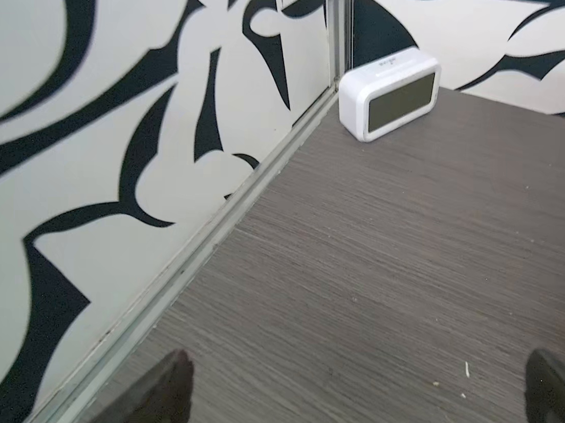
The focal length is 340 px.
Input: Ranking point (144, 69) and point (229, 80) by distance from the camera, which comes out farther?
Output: Point (229, 80).
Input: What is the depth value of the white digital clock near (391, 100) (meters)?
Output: 0.390 m.
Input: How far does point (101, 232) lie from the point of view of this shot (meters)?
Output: 0.338 m.
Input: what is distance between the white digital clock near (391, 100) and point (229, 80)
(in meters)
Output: 0.191 m.
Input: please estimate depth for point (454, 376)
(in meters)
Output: 0.251 m.
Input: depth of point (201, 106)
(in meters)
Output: 0.377 m.
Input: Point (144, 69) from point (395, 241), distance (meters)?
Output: 0.269 m.
